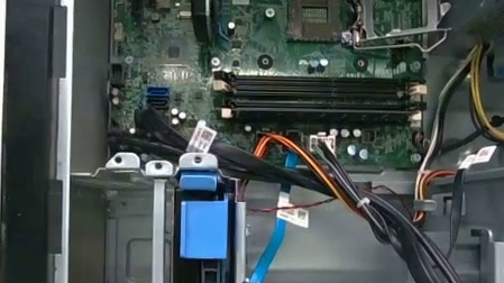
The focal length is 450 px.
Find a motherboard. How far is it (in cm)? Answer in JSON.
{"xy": [237, 36], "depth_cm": 34.5}
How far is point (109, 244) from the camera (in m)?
0.352
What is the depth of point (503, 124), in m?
0.355
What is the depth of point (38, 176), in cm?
18.5
